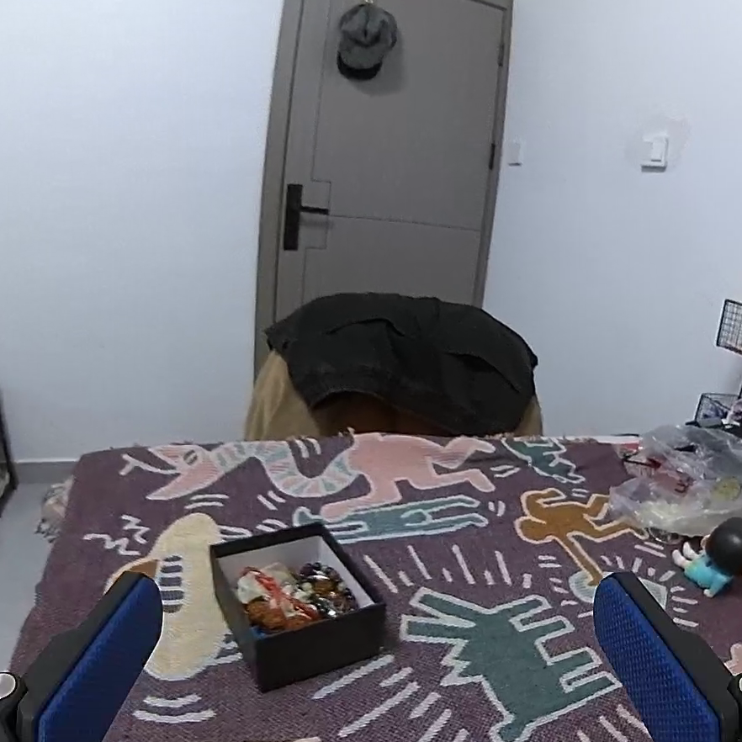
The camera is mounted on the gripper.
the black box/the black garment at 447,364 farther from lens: The black garment
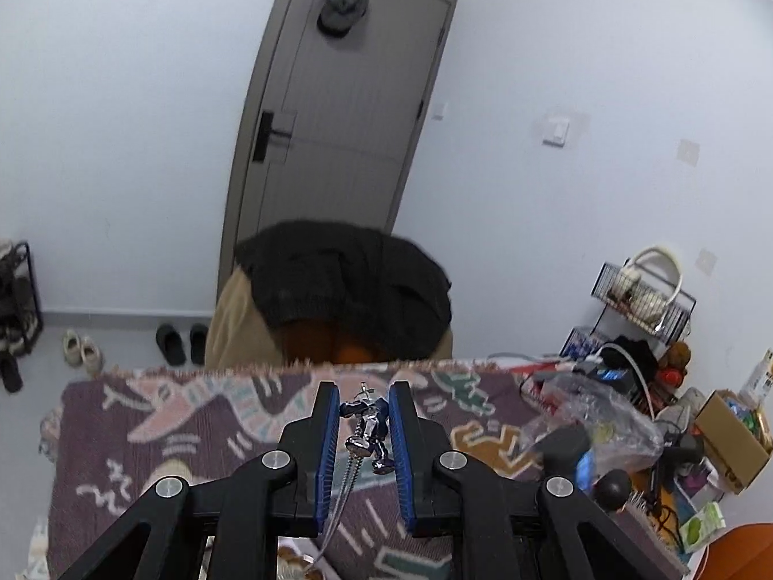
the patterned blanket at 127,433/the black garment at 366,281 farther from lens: The black garment
